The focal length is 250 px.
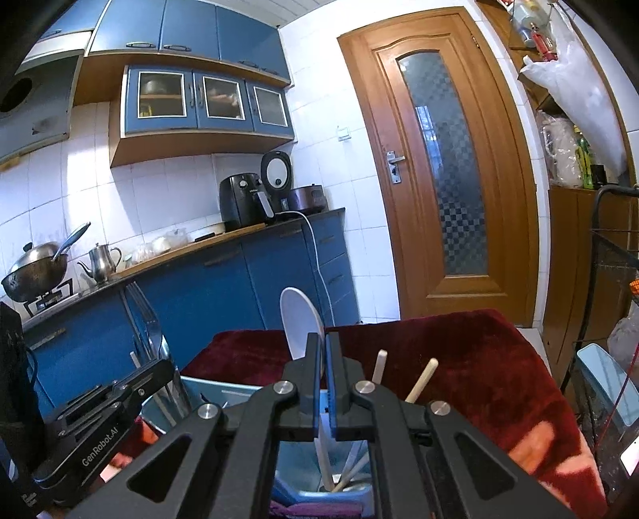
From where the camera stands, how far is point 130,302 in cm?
53.2

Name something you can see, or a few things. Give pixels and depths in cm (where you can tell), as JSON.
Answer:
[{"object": "white spoon", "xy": [301, 323]}, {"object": "white wall tiles", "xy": [168, 187], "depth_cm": 105.2}, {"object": "blue organizer", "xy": [207, 389], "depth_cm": 18.3}]

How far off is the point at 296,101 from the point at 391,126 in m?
0.70

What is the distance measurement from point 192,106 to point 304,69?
862mm

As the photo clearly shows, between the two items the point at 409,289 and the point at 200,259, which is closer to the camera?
the point at 200,259

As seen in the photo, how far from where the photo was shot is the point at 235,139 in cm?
113.2

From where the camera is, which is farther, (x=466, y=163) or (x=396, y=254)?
(x=396, y=254)

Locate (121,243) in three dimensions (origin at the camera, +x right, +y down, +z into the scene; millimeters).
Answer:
(-928, -157, 857)

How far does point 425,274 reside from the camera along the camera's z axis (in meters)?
1.30

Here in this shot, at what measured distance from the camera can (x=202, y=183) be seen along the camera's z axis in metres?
1.22

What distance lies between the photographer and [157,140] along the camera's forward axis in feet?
2.53

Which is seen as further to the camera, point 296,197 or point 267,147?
point 267,147

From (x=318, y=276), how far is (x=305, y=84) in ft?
4.19

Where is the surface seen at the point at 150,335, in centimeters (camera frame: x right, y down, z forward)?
(-15.5, 5.3, 18.1)

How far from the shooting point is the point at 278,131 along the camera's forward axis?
1.31 m

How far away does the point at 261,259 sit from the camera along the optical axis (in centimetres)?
95.6

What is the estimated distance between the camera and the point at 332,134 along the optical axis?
131.1 cm

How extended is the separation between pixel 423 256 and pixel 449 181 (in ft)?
1.43
